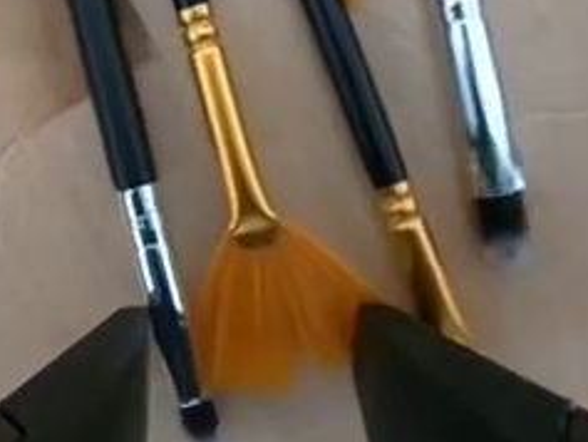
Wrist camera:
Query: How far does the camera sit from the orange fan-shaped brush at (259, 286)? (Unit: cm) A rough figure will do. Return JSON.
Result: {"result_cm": 11}
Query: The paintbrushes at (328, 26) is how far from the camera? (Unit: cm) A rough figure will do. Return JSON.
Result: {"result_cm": 10}
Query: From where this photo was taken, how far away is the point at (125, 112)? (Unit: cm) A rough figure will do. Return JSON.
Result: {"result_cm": 10}
